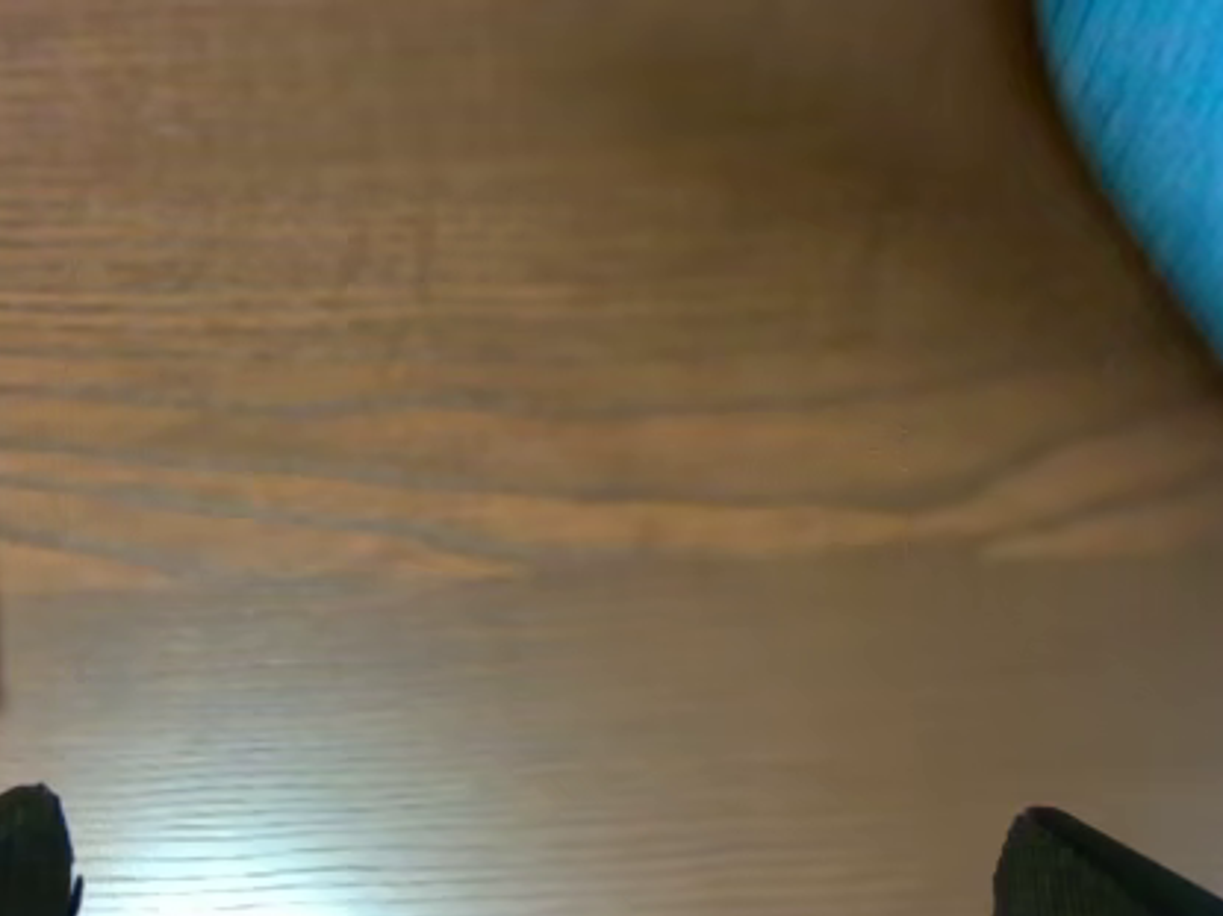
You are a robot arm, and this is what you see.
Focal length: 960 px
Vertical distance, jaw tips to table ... 7.7 inches
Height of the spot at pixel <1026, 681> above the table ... 0.0 inches
